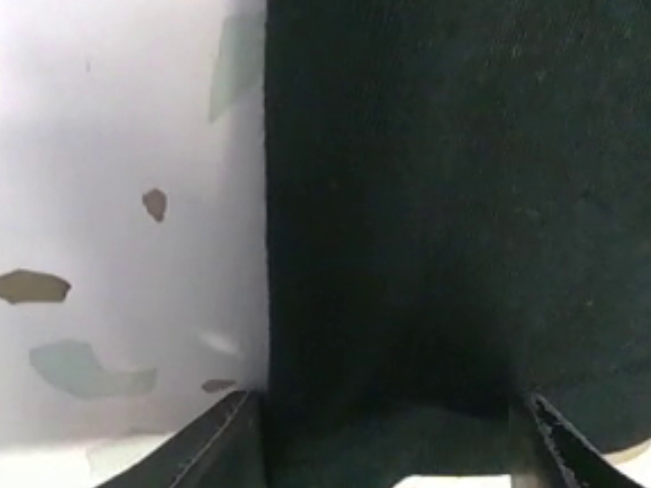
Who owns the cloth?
Can't tell from the photo

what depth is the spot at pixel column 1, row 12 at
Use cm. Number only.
9.8

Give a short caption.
Dark cloth on a speckled white surface

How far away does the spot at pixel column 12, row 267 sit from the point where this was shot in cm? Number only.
12.0

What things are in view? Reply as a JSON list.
["dark green cloth", "white surface with brown and pale green patches", "dark gripper fingers"]

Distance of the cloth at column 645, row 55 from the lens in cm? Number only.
11.6

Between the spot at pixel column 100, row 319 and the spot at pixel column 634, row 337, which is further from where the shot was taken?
spot at pixel column 634, row 337

